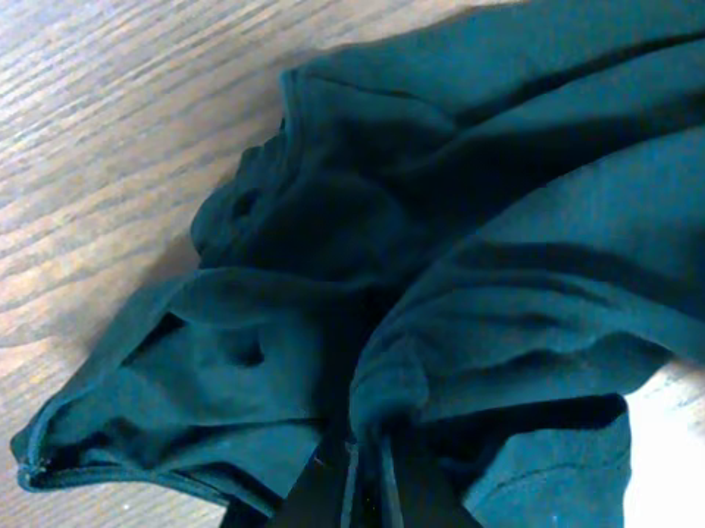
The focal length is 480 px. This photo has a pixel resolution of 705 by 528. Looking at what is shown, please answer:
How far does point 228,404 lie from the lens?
0.218 meters

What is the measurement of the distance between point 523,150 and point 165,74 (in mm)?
172

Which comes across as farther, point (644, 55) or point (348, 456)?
point (644, 55)

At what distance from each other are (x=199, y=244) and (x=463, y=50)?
5.95 inches

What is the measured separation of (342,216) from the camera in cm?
21.8

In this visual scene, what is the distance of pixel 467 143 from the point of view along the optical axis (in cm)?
22.0

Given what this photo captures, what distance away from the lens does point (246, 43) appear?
8.81 inches

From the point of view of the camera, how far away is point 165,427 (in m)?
0.221

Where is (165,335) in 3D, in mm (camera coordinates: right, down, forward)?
(-85, 32, 218)

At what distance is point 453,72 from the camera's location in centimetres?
22.2

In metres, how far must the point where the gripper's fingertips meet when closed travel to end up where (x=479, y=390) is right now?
0.120

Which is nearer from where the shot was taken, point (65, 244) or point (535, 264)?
point (535, 264)

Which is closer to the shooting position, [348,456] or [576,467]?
[348,456]

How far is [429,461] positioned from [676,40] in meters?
0.241

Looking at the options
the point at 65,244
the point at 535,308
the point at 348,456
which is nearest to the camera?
the point at 348,456

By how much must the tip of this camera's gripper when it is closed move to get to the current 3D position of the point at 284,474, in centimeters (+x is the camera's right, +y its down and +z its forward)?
(-3.3, 6.4, 12.7)

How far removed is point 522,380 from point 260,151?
0.509ft

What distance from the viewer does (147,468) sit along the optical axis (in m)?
0.219

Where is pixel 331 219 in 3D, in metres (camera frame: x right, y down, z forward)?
(-0.010, -0.020, 0.218)

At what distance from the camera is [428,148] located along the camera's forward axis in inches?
8.75

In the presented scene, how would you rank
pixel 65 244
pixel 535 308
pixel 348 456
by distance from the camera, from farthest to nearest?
pixel 65 244, pixel 535 308, pixel 348 456

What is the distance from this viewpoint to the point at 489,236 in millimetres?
204

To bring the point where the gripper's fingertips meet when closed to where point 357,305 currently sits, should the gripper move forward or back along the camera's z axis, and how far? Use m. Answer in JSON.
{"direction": "forward", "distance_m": 0.119}

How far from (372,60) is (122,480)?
0.226 metres

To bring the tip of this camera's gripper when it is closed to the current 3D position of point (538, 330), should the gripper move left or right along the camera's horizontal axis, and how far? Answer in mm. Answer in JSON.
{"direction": "right", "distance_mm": 80}

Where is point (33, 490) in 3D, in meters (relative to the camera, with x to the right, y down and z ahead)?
(-0.146, 0.104, 0.219)

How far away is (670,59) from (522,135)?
0.249 feet
